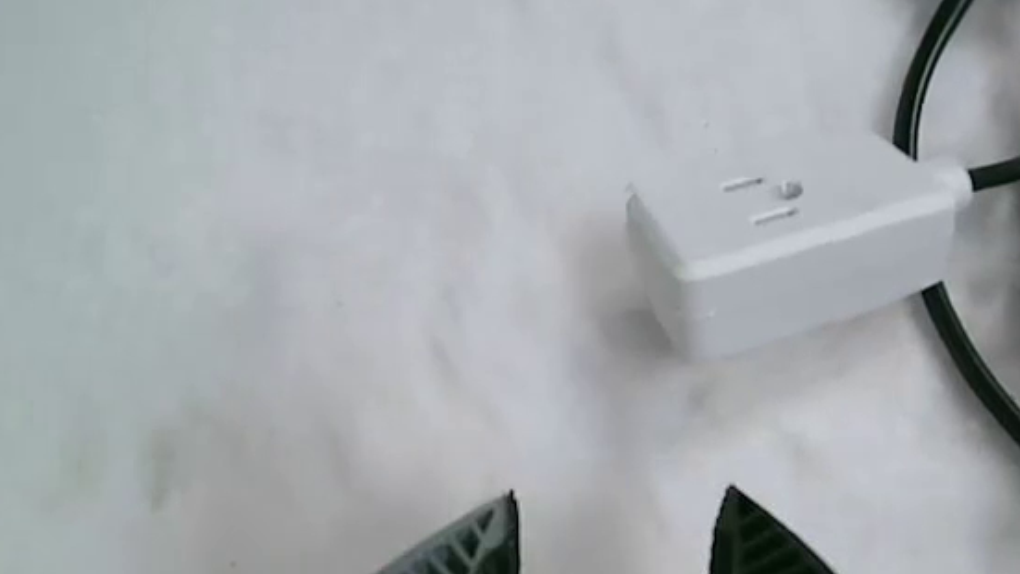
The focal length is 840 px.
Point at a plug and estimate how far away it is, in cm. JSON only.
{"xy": [798, 236], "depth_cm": 11.9}
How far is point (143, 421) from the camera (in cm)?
16.8
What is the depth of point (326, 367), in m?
0.161
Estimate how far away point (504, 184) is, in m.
0.160
